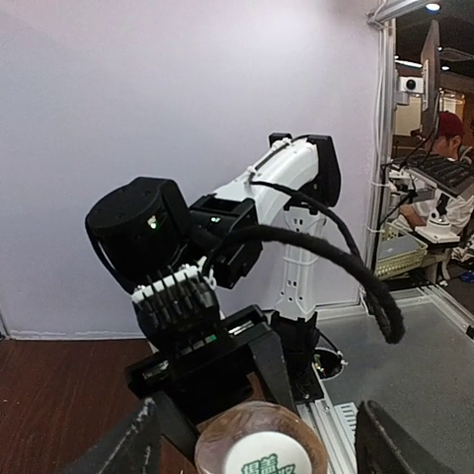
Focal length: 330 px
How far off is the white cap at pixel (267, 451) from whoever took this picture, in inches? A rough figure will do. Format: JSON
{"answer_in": 3}

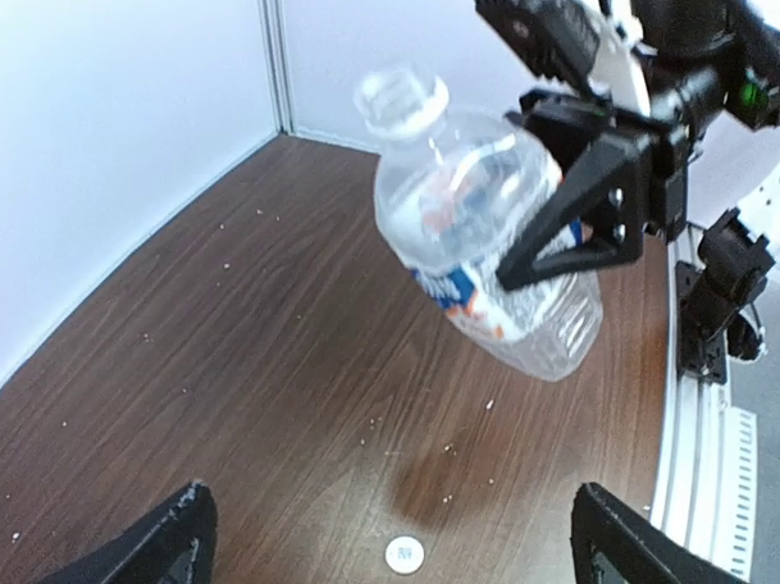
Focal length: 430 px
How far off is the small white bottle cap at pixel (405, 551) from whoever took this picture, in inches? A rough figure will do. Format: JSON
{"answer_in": 12}

